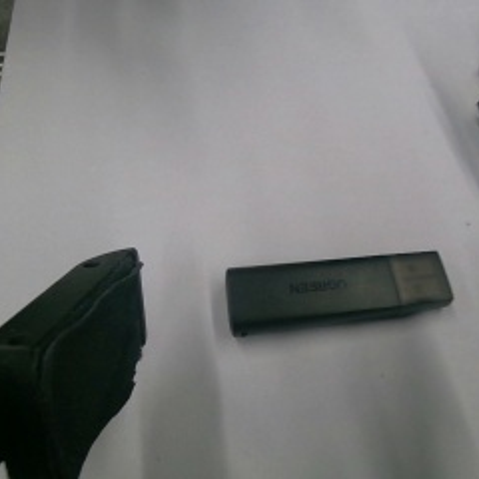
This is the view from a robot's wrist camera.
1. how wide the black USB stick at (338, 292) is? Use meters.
About 0.016 meters across.
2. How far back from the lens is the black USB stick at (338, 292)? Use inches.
4.6 inches or so.
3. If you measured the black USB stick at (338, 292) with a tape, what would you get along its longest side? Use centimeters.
Best guess, 6.0 centimeters.
